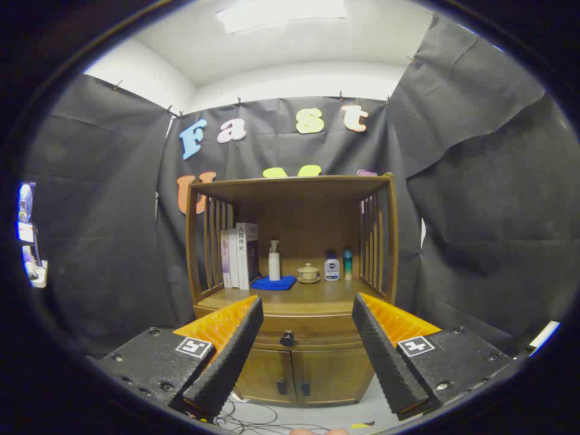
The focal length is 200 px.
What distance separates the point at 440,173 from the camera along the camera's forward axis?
27.73 inches

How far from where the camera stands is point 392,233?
443 millimetres

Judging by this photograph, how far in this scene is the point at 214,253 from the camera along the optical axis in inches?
24.63

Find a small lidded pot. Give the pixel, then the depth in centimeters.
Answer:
[308, 273], 69.3 centimeters

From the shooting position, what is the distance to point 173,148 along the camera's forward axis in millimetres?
1194

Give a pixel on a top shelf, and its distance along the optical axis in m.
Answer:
[292,184], 0.526 m

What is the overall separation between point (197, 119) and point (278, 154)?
87.0 centimetres

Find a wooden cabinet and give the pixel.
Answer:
(292, 368)

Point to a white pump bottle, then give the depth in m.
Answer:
(274, 261), 0.743 m

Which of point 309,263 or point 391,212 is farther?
point 309,263

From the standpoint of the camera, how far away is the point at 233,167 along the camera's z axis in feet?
3.81

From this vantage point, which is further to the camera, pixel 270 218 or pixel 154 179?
pixel 154 179

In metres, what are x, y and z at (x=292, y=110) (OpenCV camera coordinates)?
(-0.006, -0.886, 1.210)

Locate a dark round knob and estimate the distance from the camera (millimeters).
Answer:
(287, 338), 362 millimeters

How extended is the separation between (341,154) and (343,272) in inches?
31.65

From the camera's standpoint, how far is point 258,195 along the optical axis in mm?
662

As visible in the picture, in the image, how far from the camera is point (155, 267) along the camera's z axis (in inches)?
39.70

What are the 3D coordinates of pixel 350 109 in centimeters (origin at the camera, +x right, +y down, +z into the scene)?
(42.5, -92.5, 117.8)

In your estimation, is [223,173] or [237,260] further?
[223,173]

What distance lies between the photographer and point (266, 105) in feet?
4.05

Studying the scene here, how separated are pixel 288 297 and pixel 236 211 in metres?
0.47

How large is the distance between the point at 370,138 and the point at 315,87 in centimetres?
75.7

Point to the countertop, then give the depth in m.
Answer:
(304,299), 0.539 m
